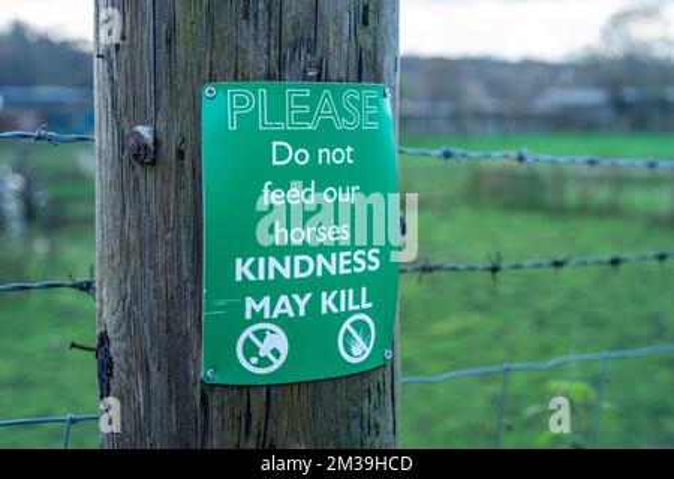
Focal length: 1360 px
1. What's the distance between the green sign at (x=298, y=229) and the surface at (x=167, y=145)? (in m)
0.16
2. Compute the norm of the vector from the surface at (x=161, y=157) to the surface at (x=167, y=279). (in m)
0.12
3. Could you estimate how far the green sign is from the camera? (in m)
1.35
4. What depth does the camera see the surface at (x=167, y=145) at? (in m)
1.35
